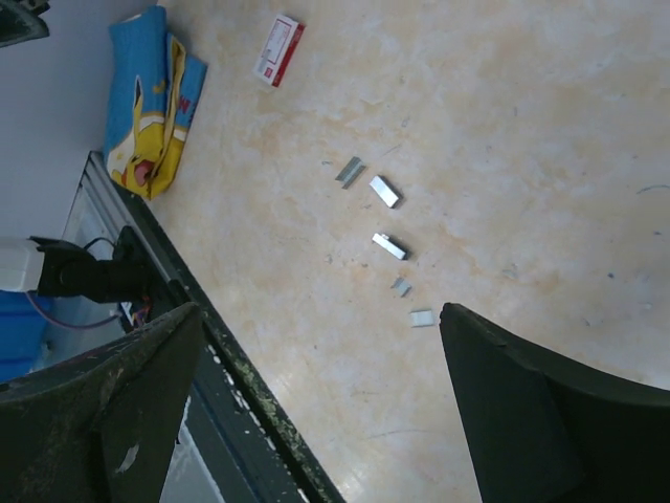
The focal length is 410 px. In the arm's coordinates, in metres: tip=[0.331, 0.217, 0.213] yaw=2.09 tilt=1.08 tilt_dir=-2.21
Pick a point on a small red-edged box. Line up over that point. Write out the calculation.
Small red-edged box: at (285, 36)
Spot straight below the gripper: (488, 296)
Offset right in the image ≈ -0.198 m
Offset up in the image ≈ 0.270 m
Image right, in the arm's axes = (cos(yaw), sin(yaw)) = (cos(2.09), sin(2.09)) = (-0.496, 0.868)
Image up, in the arm's axes = (-sin(yaw), cos(yaw)) = (-0.868, -0.496)
Move = offset right · image right + offset up · image up = -0.198 · (-0.496, 0.868) + 0.270 · (-0.868, -0.496) = (-0.136, -0.306) m
Target = tip + move = (0.331, 0.217) + (-0.136, -0.306) = (0.195, -0.089) m
Length of the move = √((-0.136)² + (-0.306)²) = 0.335 m
Already lined up (within 0.02 m)? 0.335 ≥ 0.02, so no
